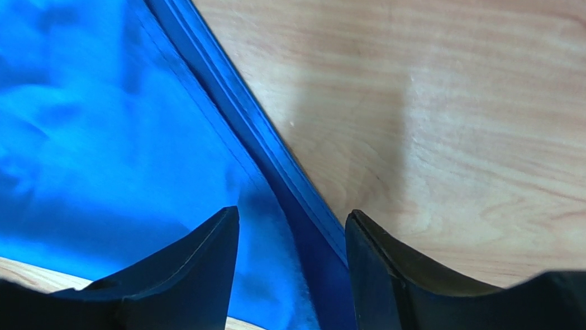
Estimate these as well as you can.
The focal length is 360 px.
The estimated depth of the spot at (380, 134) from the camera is 5.7 in.
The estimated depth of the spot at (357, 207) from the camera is 6.1 in.
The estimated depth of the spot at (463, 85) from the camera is 5.3 in.
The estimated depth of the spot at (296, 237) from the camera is 6.4 in.
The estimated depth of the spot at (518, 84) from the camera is 5.2 in.
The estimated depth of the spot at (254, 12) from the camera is 5.4 in.
